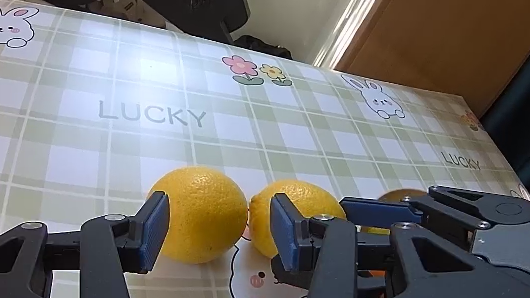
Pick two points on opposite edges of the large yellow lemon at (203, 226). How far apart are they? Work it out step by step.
Real size: about 5.2 cm
Edges: (192, 166), (210, 260)
Apparent size = sqrt((210 - 192)^2 + (260 - 166)^2) = 96 px
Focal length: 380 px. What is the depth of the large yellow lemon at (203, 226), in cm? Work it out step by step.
Depth = focal length * real size / apparent size = 380 * 5.2 / 96 = 20.6 cm
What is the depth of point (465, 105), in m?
0.588
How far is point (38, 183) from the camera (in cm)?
21.5
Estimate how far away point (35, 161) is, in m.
0.227
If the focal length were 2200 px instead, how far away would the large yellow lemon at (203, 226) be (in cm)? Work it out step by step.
Depth = focal length * real size / apparent size = 2200 * 5.2 / 96 = 119.2 cm
